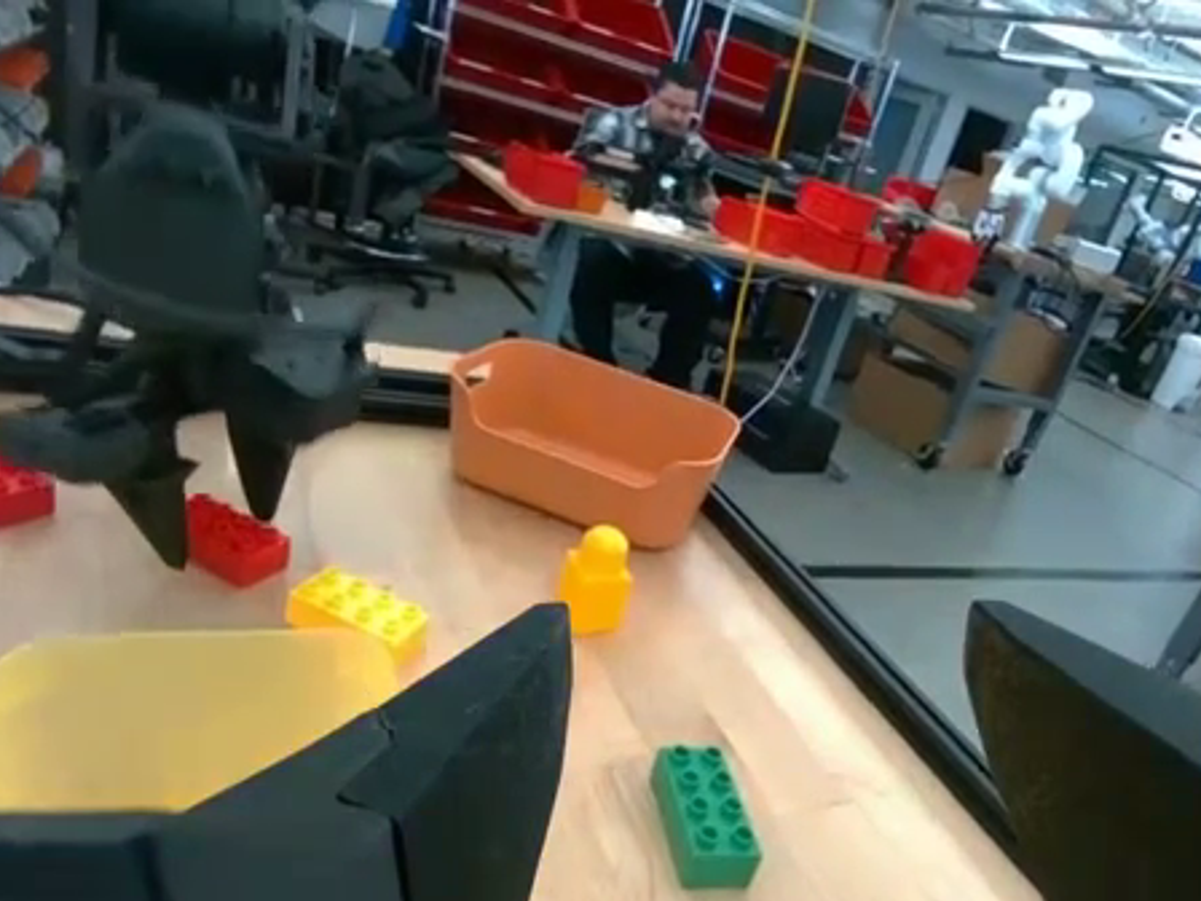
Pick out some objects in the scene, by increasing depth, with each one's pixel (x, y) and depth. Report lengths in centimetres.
1. green toy brick: [711, 840], 35.5 cm
2. yellow toy brick: [331, 596], 41.9 cm
3. yellow toy figure: [596, 583], 48.7 cm
4. orange plastic basket: [561, 433], 70.4 cm
5. red plastic bin: [540, 175], 240.4 cm
6. red plastic bin: [781, 231], 282.1 cm
7. red plastic bin: [827, 205], 287.4 cm
8. black office chair: [382, 151], 353.0 cm
9. cardboard box: [1030, 352], 361.5 cm
10. cardboard box: [902, 400], 375.9 cm

